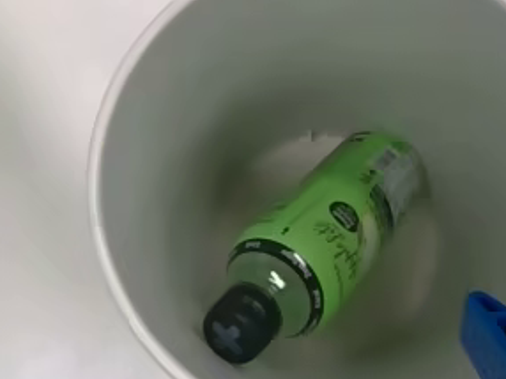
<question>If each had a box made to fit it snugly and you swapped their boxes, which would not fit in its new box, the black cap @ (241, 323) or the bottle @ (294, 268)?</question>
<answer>the bottle</answer>
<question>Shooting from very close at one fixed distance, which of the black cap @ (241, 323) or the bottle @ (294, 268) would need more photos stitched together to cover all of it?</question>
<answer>the bottle</answer>
